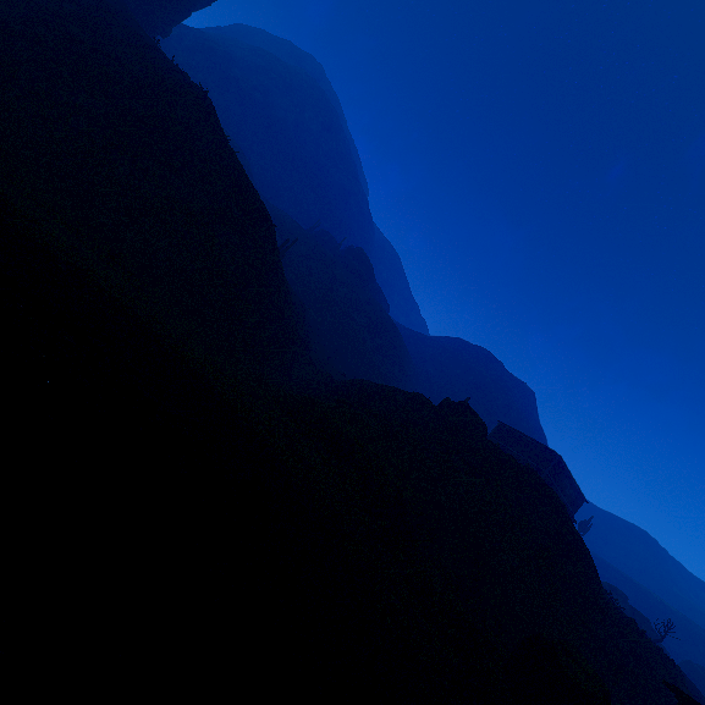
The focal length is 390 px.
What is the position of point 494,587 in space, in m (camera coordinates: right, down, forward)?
(6.83, 11.24, 18.74)

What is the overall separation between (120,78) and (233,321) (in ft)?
54.6

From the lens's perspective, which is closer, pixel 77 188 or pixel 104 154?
pixel 77 188

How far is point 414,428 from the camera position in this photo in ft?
85.3

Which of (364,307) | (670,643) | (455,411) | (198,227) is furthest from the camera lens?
(670,643)

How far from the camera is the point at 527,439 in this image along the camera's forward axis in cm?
4258

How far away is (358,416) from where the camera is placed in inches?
962

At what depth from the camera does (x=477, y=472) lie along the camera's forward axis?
78.6 ft

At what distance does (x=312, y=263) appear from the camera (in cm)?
6179

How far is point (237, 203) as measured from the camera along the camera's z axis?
2739cm

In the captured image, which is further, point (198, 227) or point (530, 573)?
point (198, 227)

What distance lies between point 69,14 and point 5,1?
3.50 meters

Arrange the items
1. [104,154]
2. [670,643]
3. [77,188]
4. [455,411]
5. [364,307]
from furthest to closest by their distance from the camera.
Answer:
[670,643]
[364,307]
[455,411]
[104,154]
[77,188]

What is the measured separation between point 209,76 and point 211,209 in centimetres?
7155

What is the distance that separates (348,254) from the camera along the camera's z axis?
237 ft

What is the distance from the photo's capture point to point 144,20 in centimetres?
4519

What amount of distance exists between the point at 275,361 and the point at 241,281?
6.62 meters

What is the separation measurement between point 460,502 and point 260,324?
57.5 ft

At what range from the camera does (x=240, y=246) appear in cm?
2670

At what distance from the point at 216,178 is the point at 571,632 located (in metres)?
33.8

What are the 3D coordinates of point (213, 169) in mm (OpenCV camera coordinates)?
(-9708, -12855, 27523)

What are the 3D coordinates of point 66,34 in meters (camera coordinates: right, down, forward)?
(-17.46, -19.46, 24.19)

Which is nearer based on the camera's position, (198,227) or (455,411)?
(198,227)
